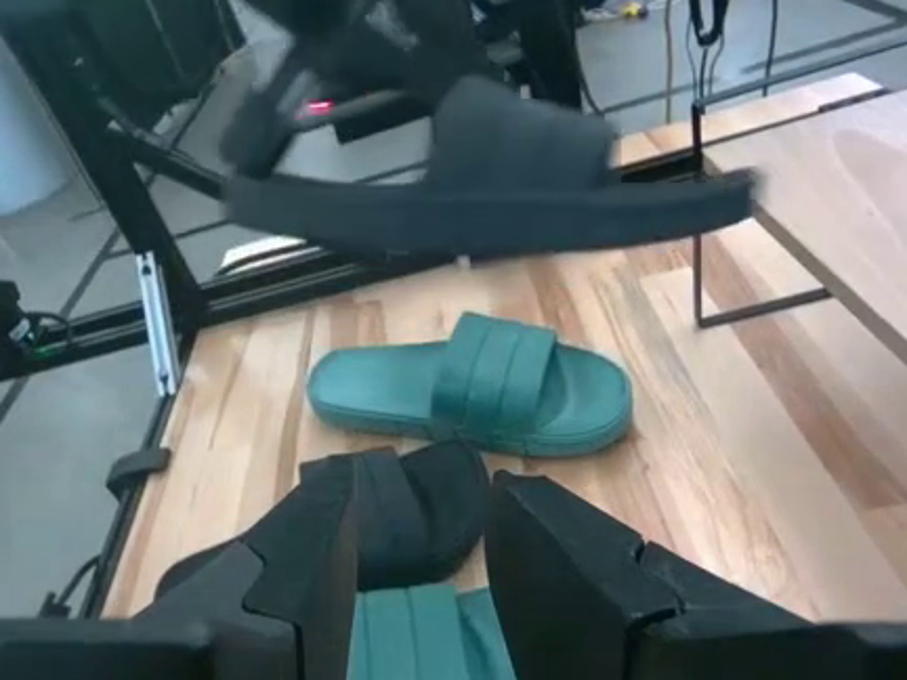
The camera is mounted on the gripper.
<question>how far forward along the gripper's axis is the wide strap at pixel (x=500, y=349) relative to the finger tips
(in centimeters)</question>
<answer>37.0 cm</answer>
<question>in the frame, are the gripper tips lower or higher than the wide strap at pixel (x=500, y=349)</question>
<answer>lower</answer>
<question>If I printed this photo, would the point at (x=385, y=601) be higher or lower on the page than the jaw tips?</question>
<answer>lower</answer>
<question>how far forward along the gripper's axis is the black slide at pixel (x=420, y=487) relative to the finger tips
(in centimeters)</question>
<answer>30.1 cm</answer>
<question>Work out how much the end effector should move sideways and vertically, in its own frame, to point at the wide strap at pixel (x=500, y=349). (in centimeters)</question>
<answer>9.4 cm to the right, then 10.8 cm down</answer>
